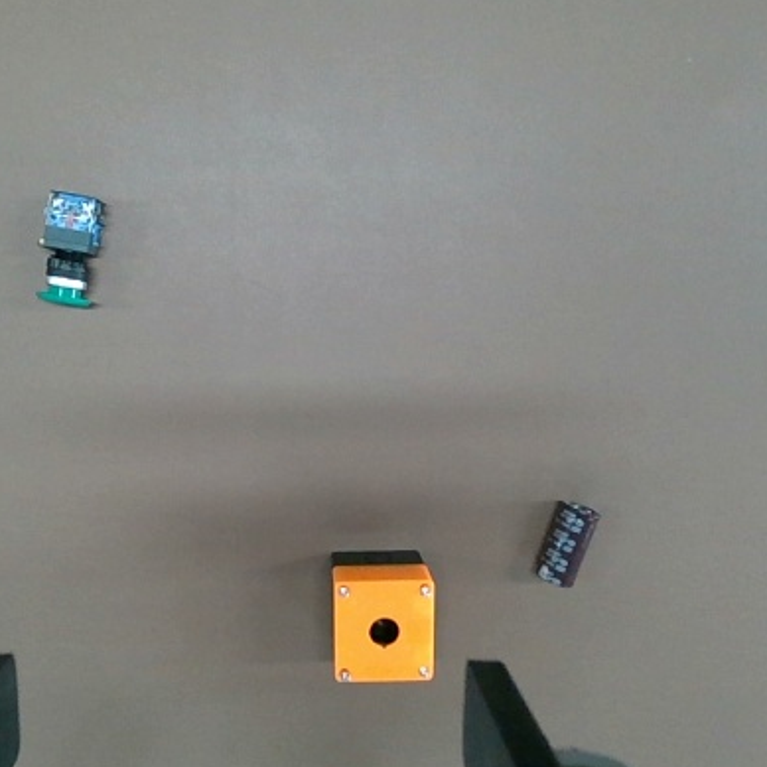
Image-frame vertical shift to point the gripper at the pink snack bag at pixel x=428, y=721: not visible
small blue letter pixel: small blue letter not found
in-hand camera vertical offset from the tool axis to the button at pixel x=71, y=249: up by 123 mm
